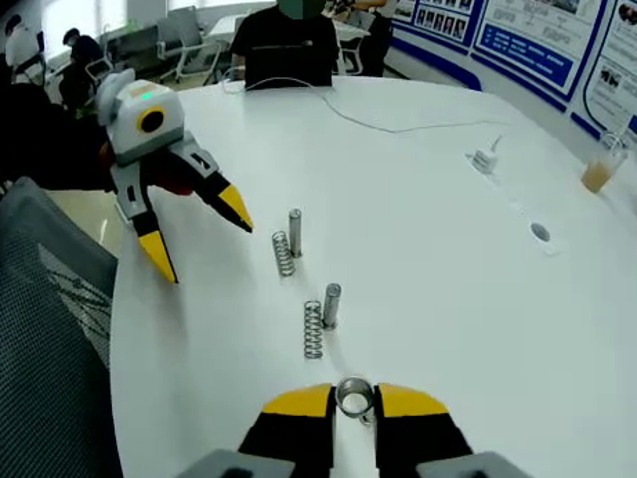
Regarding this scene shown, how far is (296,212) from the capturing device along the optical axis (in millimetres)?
273

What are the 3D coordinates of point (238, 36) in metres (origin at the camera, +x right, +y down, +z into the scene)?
(-0.330, -0.764, 0.883)

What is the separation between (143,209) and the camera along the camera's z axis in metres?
0.23

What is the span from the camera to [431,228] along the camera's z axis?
35.4cm

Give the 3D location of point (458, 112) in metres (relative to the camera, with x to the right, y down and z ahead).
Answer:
(0.371, -0.353, 0.677)

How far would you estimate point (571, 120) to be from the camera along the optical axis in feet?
4.53

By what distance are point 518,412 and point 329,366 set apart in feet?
0.63

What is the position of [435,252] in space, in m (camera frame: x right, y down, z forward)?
(0.140, 0.015, 0.328)

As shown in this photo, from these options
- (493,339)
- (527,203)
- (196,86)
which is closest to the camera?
(493,339)

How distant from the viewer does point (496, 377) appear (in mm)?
220

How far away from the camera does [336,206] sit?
0.37m

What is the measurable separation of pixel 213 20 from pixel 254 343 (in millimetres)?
4635

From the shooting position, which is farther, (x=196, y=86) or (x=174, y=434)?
(x=196, y=86)

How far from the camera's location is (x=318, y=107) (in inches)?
23.37

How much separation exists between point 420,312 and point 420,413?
21.1cm

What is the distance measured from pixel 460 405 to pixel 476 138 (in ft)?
1.90

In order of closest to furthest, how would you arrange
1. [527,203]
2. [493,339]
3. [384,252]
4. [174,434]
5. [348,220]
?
[174,434]
[493,339]
[384,252]
[348,220]
[527,203]

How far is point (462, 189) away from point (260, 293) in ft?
1.14

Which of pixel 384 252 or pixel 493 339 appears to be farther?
pixel 384 252

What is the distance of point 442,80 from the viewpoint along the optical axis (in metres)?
2.69

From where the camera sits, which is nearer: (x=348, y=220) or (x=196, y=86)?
(x=348, y=220)

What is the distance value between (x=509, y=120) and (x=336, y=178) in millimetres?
726

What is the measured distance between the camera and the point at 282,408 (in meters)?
0.08
